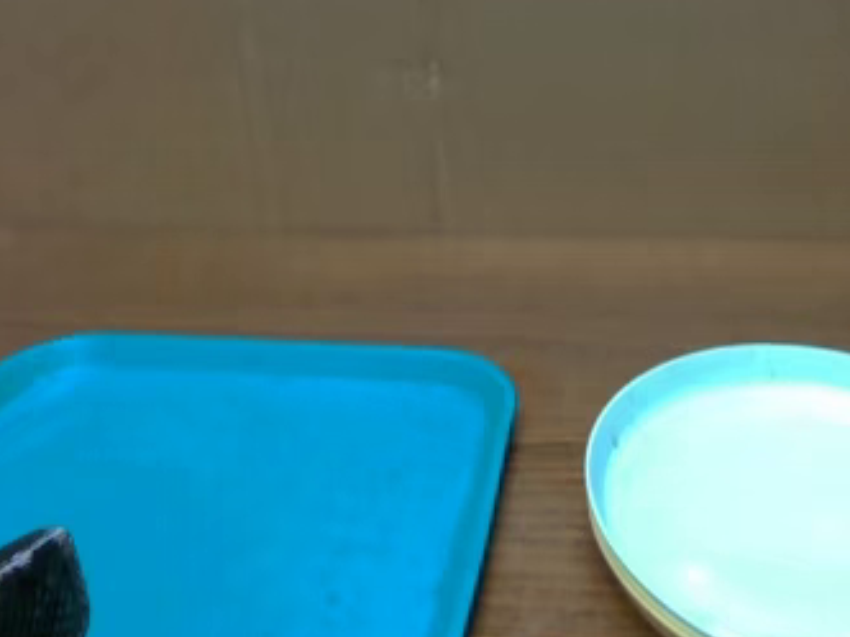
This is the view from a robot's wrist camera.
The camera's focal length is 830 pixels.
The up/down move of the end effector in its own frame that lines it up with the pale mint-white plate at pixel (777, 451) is 16.0 centimetres down.
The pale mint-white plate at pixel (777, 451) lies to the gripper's right.
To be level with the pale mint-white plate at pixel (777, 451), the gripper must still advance 23.8 centimetres.
